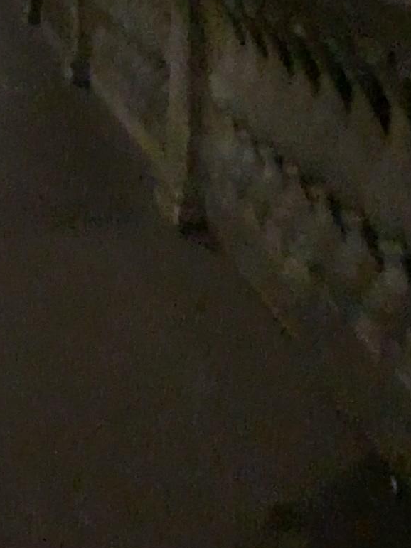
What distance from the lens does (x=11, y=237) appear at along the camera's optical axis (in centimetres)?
429

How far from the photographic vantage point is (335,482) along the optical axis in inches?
102

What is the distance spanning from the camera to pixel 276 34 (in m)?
3.37

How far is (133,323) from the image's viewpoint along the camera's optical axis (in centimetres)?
352

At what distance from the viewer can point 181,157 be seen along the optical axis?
4.47 metres

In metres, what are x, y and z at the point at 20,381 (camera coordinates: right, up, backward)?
(-0.50, -0.29, -3.15)

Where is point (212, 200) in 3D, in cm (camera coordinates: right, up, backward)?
(3, 27, -415)

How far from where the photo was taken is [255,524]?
8.15 feet

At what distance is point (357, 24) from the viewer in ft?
8.32

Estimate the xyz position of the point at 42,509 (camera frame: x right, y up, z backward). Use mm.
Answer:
(-352, -502, -2553)

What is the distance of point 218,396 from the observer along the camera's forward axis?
9.98ft

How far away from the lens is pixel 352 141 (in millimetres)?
2964
